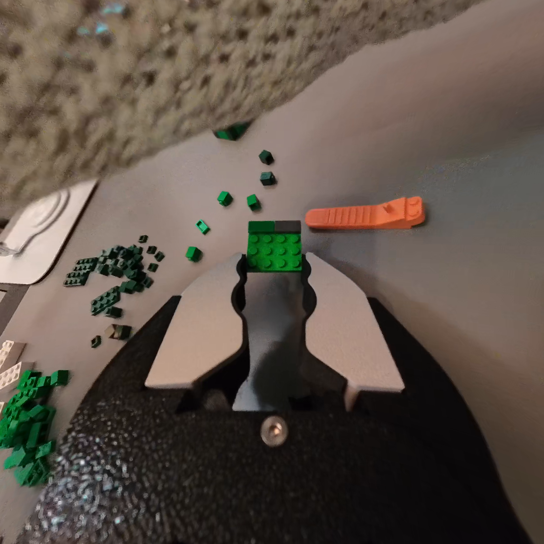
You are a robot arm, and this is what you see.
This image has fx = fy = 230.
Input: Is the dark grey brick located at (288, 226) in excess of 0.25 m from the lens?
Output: no
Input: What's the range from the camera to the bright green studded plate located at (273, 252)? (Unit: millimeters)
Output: 134 mm
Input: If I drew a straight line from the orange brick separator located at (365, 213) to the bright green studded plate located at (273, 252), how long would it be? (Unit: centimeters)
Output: 7 cm
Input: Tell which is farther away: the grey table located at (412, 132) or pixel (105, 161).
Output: the grey table located at (412, 132)
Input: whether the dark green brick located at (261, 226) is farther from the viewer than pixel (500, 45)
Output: no
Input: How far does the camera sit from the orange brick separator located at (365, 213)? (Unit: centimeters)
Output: 15 cm
